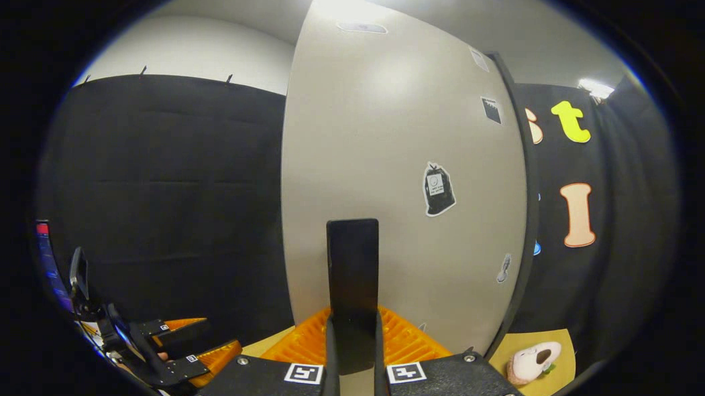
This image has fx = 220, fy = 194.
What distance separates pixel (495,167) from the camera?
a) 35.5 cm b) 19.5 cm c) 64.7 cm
b
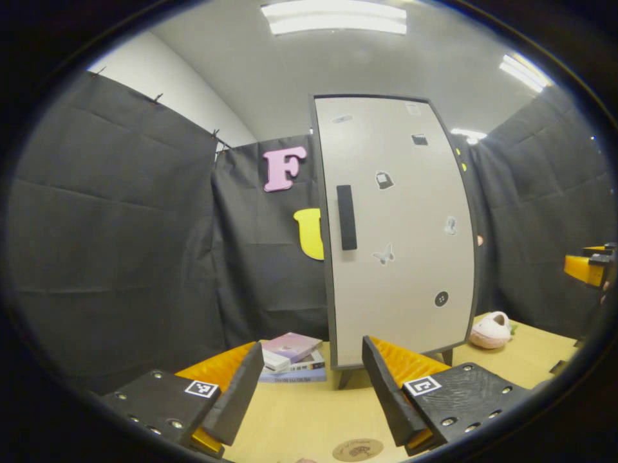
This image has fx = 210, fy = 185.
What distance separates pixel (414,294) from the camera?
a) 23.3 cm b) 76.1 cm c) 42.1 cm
c
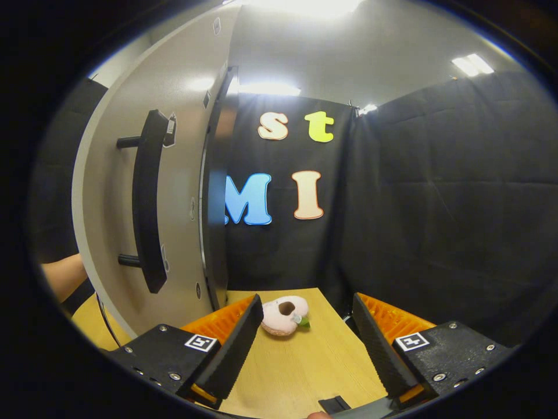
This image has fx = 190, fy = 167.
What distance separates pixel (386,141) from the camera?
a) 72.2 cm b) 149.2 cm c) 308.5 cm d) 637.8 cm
a
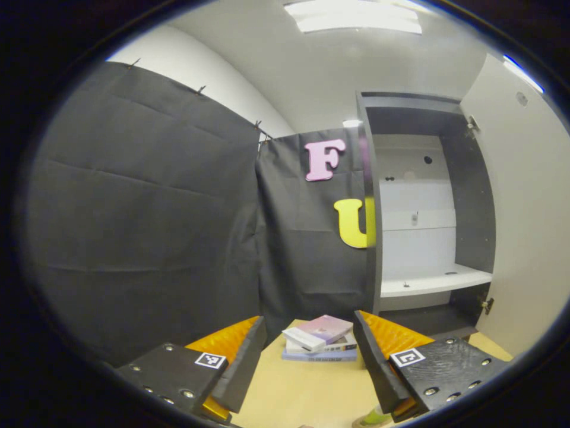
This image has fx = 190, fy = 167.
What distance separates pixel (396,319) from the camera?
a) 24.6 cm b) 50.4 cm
b
